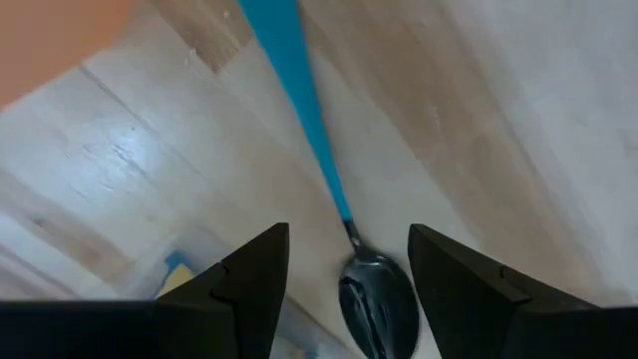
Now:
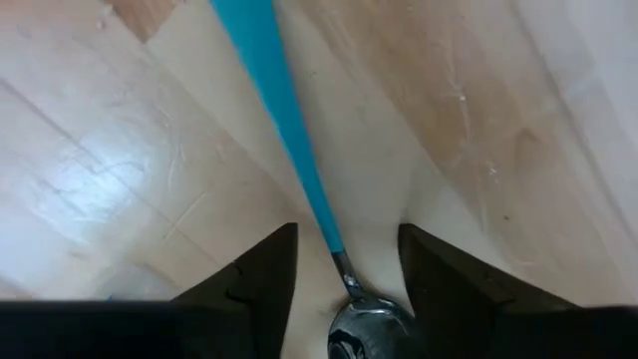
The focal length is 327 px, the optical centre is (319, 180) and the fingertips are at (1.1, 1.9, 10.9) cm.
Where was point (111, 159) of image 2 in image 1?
[185, 151]
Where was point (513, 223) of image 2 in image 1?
[473, 201]
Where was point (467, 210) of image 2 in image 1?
[441, 193]
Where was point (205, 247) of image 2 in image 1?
[249, 215]
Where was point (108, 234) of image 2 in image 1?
[177, 204]
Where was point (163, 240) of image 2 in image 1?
[218, 210]
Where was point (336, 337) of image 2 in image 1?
[345, 281]
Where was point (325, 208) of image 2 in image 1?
[339, 191]
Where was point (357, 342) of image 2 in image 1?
[360, 285]
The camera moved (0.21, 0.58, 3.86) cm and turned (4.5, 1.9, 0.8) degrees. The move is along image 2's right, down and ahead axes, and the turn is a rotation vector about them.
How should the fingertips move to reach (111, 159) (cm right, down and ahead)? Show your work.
Same point in image 1: (185, 151)
Lens distortion: small
Corrected for the turn = (185, 151) rotated by (-4.5, -1.9, -0.8) degrees = (172, 178)
Shift in x = 172 − 111 = 61 px
Pixels from centre = 172 − 319 = -147 px
Depth = (focal length × move right − pixels from centre × move ahead) ÷ shift = (327 × 0.21 − (-147) × 3.86) ÷ 61 = (68.67 − (-567.42)) ÷ 61 = 636.09 ÷ 61 = 10.4 cm
Right of the camera = (x − centre x) × depth ÷ focal length = (111 − 319) × 10.4 ÷ 327 = -6.6 cm
Down from the camera = (y − centre y) × depth ÷ focal length = (159 − 180) × 10.4 ÷ 327 = -0.7 cm
From the fingertips = (right, down, depth) − fingertips = (-6.6, -0.7, 10.4) − (1.1, 1.9, 10.9) = (-7.7, -2.6, -0.5) cm
Between the fingers? no
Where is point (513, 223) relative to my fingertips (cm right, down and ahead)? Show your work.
Same point in image 1: (473, 201)
Lens distortion: small
Corrected for the turn = (473, 201) rotated by (-4.5, -1.9, -0.8) degrees = (462, 224)
Shift in x = 462 − 513 = -51 px
Pixels from centre = 462 − 319 = 143 px
Depth = (focal length × move right − pixels from centre × move ahead) ÷ shift = (327 × 0.21 − 143 × 3.86) ÷ (-51) = (68.67 − 551.98) ÷ (-51) = -483.31 ÷ (-51) = 9.5 cm
Right of the camera = (x − centre x) × depth ÷ focal length = (513 − 319) × 9.5 ÷ 327 = 5.6 cm
Down from the camera = (y − centre y) × depth ÷ focal length = (223 − 180) × 9.5 ÷ 327 = 1.2 cm
From the fingertips = (right, down, depth) − fingertips = (5.6, 1.2, 9.5) − (1.1, 1.9, 10.9) = (4.5, -0.7, -1.4) cm
Between the fingers? maybe
